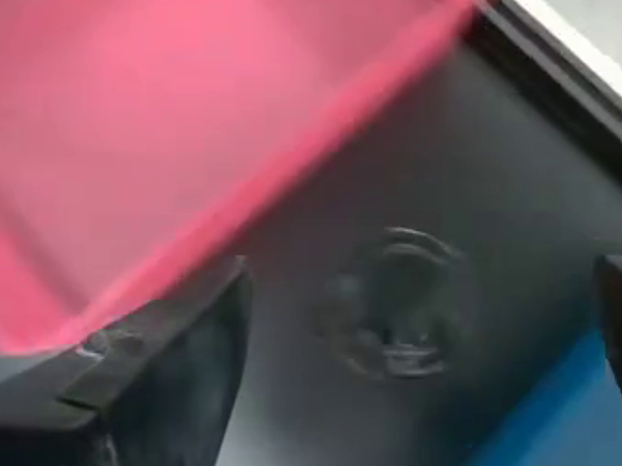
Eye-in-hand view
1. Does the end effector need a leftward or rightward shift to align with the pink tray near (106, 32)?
left
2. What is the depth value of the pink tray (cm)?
30.3 cm
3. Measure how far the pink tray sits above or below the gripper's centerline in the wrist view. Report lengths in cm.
2.1 cm up
